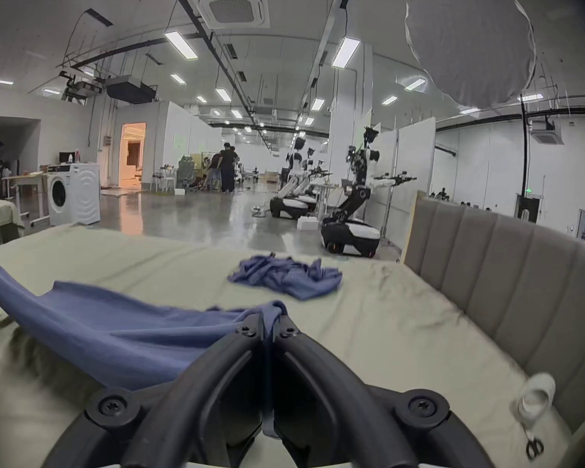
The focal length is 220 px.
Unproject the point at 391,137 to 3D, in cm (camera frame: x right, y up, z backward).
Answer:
(167.1, 156.2, -321.0)

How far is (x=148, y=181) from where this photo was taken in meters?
6.124

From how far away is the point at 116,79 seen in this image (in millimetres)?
3889

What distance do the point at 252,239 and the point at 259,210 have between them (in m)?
1.675

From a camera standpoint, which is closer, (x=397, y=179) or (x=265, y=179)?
(x=397, y=179)

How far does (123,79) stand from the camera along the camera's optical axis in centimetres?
393.6

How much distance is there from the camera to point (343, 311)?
23.30 inches

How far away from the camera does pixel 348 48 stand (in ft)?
10.188

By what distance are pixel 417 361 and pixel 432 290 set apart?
0.445m

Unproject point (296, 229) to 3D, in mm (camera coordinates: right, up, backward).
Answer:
(66, 67, -3473)

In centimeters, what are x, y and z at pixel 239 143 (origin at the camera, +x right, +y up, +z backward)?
(-188.7, 329.9, -739.4)

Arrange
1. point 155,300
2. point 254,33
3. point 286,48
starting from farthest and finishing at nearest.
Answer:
1. point 286,48
2. point 254,33
3. point 155,300

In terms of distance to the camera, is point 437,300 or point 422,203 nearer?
point 437,300

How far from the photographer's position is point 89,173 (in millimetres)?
1948

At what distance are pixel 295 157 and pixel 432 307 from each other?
365.9 centimetres

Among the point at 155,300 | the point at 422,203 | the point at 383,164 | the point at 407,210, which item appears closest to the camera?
the point at 155,300

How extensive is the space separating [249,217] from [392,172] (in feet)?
8.495

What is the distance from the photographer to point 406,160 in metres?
2.743

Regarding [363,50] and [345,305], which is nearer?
[345,305]

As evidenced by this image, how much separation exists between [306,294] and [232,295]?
0.214 meters

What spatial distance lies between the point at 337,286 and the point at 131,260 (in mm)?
736

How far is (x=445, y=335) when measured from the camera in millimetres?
479

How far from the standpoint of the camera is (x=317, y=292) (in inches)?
25.62
